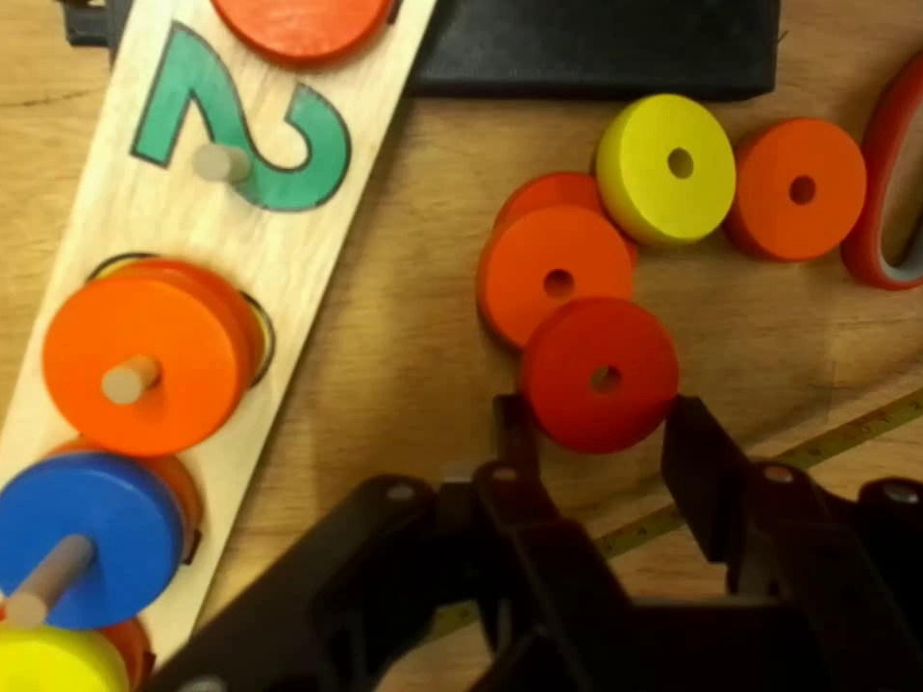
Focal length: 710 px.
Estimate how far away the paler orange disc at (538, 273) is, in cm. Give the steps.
True size ~ 3.7 cm
Opposite edges: (478, 301), (621, 236)
Apparent size = sqrt((621 - 478)**2 + (301 - 236)**2) = 157 px
Depth = focal length * true size / apparent size = 710 * 3.7 / 157 = 16.7 cm
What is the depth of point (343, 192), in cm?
15.1
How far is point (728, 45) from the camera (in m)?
0.166
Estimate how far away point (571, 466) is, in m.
0.195
